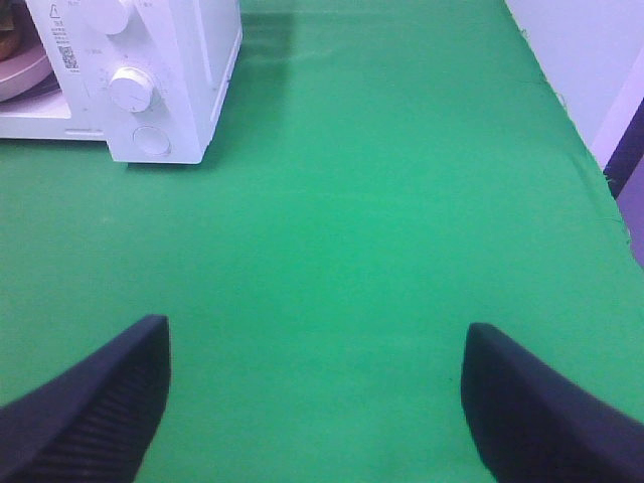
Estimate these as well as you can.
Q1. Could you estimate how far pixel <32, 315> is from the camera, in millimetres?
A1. 422 millimetres

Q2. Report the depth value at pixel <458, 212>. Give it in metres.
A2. 0.506 metres

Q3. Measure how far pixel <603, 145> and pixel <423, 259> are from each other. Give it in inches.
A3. 10.8 inches

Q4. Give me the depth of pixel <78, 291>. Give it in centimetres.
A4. 43.9 centimetres

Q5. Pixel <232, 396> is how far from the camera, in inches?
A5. 14.8 inches

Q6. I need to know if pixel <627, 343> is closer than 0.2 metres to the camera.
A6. no

